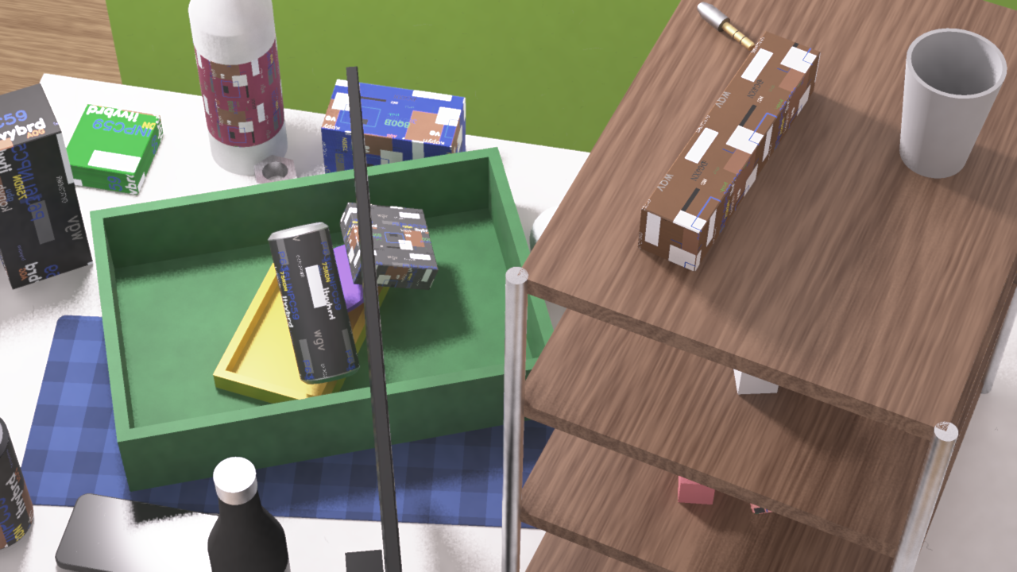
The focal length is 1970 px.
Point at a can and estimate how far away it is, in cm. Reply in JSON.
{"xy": [314, 303], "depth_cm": 168.1}
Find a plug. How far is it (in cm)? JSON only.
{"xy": [722, 24], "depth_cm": 142.1}
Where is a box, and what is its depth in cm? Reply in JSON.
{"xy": [114, 148], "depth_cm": 189.8}
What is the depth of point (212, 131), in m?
1.888
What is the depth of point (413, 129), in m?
1.851
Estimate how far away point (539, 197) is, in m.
1.903
